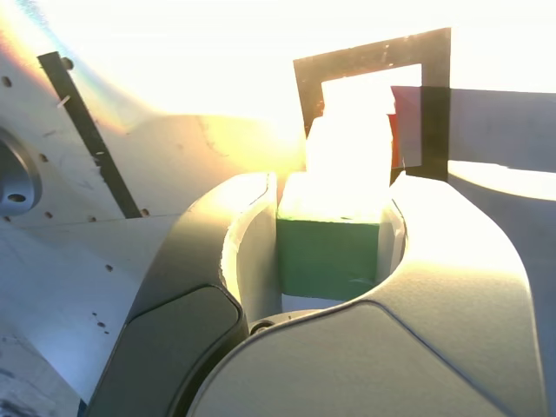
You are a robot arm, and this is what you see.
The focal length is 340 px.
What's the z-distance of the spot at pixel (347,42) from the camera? 20.9 centimetres
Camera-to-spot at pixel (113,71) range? 25.0 centimetres
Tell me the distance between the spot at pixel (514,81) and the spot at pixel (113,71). 27.1 centimetres
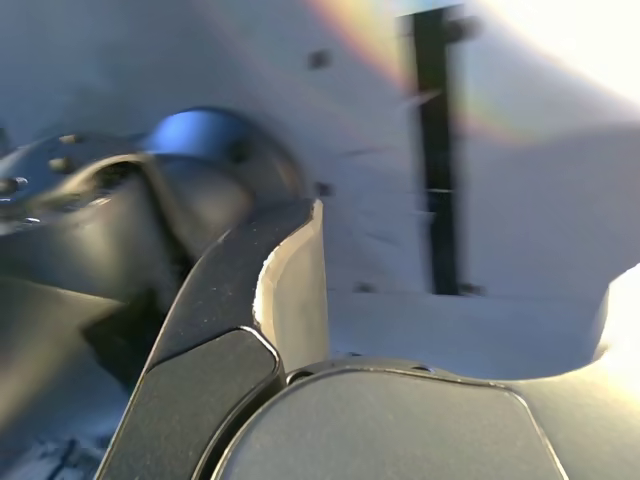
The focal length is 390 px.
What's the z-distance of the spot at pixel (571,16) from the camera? 14.8 centimetres
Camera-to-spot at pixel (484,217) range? 20.2 centimetres
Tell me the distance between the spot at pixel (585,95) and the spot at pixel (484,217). 6.8 centimetres
